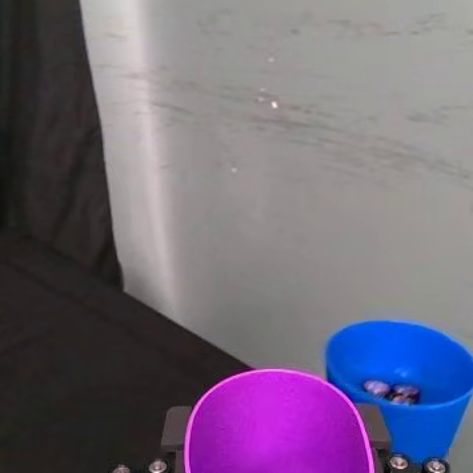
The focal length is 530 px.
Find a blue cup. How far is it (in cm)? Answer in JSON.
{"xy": [393, 352], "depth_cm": 25.1}
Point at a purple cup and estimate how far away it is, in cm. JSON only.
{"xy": [279, 456], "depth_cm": 16.5}
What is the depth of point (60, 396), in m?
0.47
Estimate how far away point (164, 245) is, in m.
1.08
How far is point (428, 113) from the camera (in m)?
0.58
